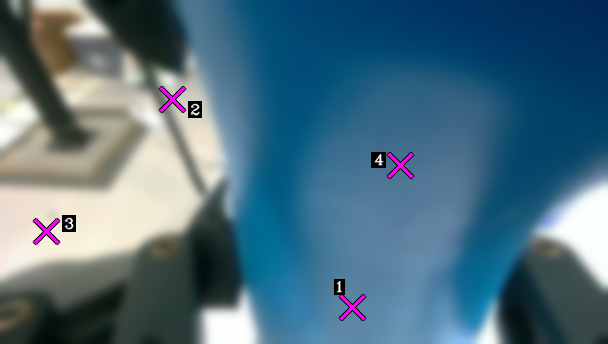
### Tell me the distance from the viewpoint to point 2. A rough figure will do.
Around 73 inches.

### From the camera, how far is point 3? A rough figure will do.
Around 44 inches.

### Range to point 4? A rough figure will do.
Around 2 inches.

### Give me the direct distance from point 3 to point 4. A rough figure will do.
Around 57 inches.

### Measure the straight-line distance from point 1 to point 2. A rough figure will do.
Around 79 inches.

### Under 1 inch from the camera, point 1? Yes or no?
No.

